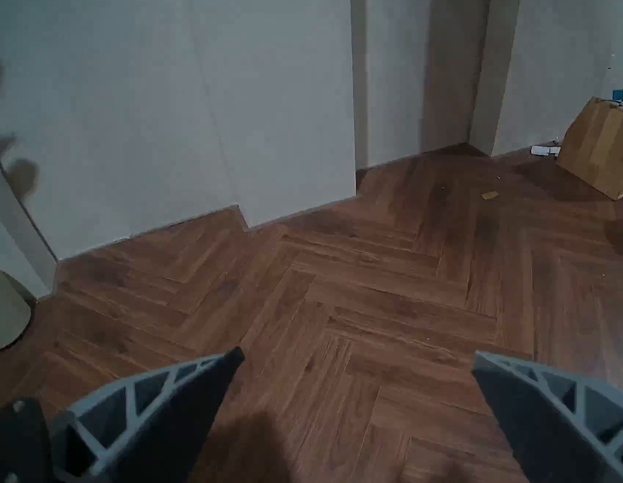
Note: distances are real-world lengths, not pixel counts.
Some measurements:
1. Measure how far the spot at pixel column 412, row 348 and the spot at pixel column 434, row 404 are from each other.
About 173 mm.
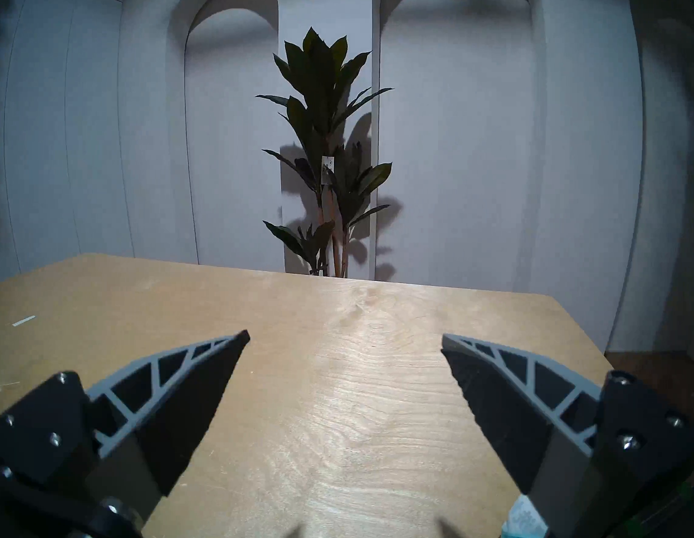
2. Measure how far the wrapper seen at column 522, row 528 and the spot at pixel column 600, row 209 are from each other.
About 1572 mm.
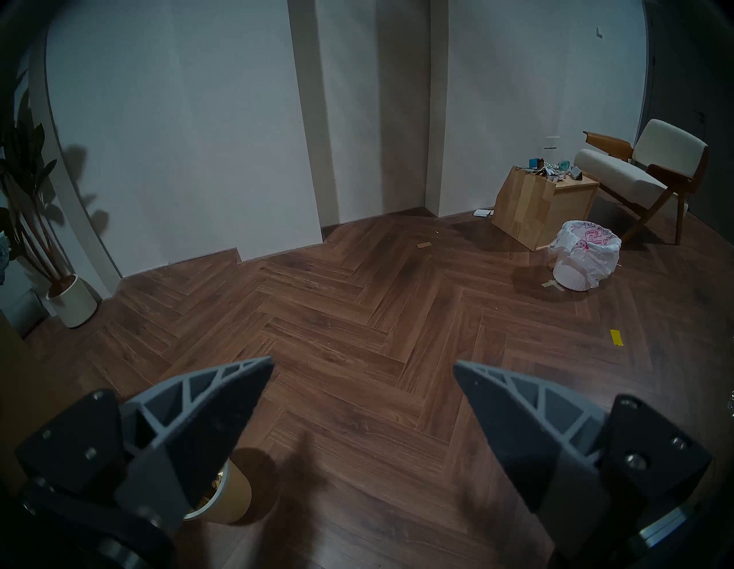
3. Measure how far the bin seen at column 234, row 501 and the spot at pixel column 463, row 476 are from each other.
About 582 mm.
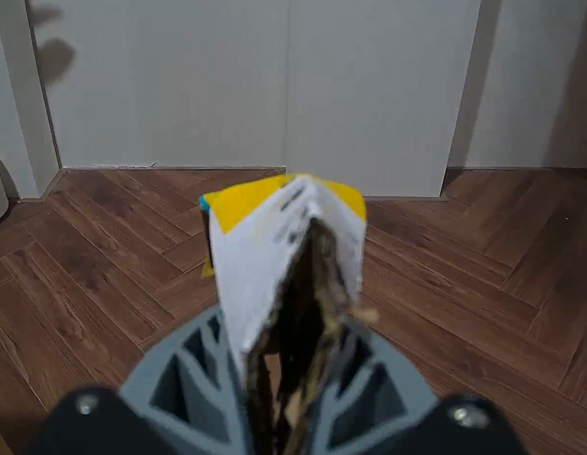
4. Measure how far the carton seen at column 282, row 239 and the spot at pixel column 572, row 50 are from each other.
About 1762 mm.
